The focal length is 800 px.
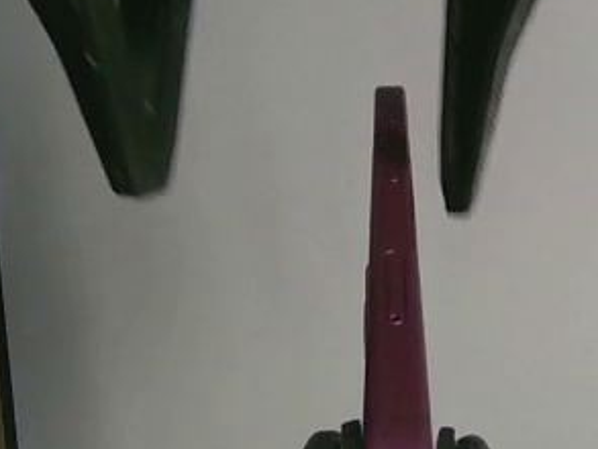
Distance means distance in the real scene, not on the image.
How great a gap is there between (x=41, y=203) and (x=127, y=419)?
0.160m

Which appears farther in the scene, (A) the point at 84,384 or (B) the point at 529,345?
(A) the point at 84,384

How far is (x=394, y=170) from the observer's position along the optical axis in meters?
0.145

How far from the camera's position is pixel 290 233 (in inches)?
20.41

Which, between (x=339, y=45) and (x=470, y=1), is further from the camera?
(x=339, y=45)

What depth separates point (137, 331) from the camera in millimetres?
529

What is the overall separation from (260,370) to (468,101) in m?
0.389

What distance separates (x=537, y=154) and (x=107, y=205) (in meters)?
0.287

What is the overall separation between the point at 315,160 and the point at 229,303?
0.107 meters

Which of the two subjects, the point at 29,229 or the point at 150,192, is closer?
the point at 150,192

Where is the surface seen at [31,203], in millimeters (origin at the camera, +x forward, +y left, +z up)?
(569, 180, 15)

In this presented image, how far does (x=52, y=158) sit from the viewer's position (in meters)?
0.574

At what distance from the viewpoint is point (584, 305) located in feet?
1.513

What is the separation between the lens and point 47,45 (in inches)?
23.55

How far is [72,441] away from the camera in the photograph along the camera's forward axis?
0.523 metres

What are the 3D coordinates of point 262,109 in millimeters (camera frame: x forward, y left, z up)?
(543, 23, 78)

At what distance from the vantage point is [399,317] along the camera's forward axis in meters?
0.106

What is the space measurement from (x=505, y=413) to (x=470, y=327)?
2.12 inches

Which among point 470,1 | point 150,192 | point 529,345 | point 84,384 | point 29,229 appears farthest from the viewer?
point 29,229

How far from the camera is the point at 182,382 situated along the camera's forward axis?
0.514 metres

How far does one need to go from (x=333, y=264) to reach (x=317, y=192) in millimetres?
49

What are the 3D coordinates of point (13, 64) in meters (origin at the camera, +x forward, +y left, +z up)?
(0.600, 0.204, 0.116)

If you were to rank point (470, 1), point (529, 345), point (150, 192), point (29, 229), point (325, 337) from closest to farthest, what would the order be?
point (470, 1), point (150, 192), point (529, 345), point (325, 337), point (29, 229)
